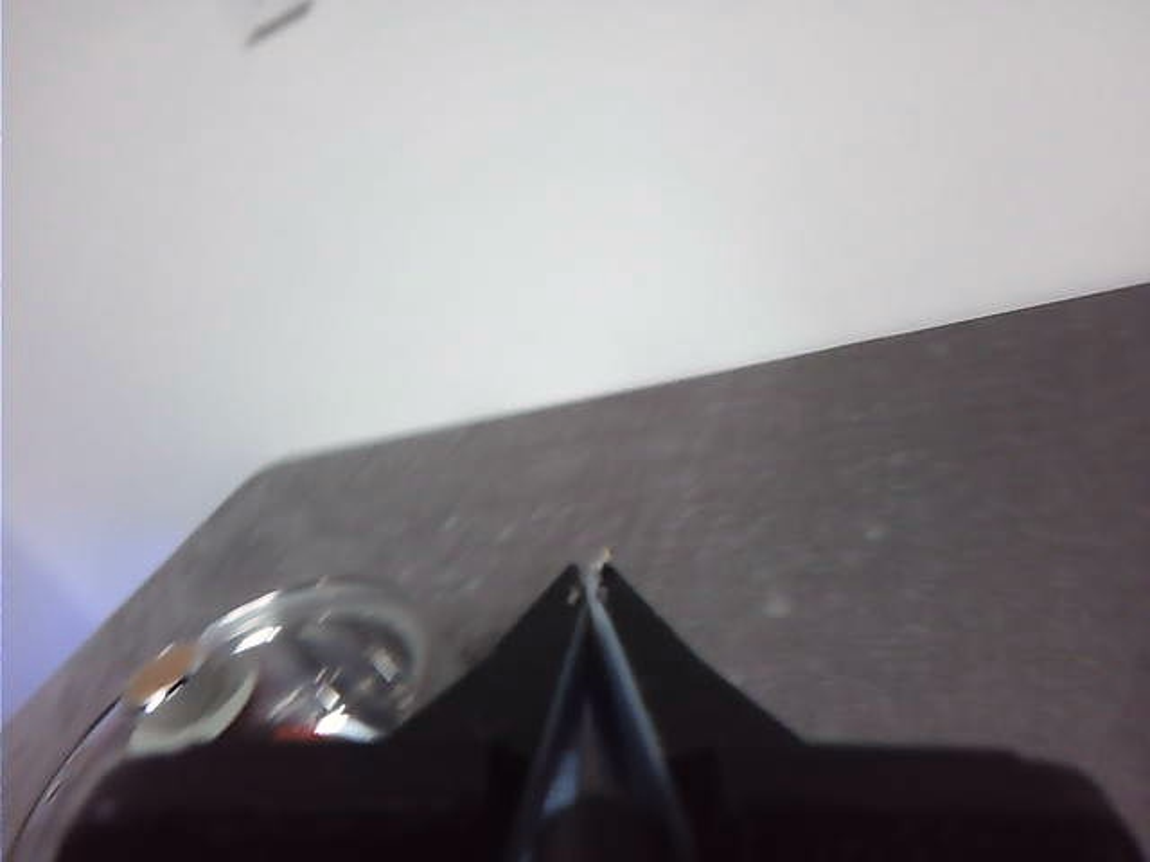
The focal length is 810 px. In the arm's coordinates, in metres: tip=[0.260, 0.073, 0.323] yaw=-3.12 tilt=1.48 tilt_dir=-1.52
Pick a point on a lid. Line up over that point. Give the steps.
Lid: pixel (272, 674)
Where the gripper would land: below the picture
Gap right in the picture ≈ -0.276 m
Gap up in the picture ≈ 0.276 m
Picture right, in the arm's axes = (cos(yaw), sin(yaw)) = (cos(-3.12), sin(-3.12)) = (-1.000, -0.022)
Picture up, in the arm's axes = (-sin(yaw), cos(yaw)) = (0.022, -1.000)
Move = gap right * picture right + gap up * picture up = -0.276 * (-1.000, -0.022) + 0.276 * (0.022, -1.000) = (0.282, -0.270) m
Target = tip + move = (0.260, 0.073) + (0.282, -0.270) = (0.542, -0.197) m
Distance to move = sqrt(0.282^2 + (-0.270)^2) = 0.390 m
Lined up already (within 0.02 m)? 0.390 >= 0.02, so no
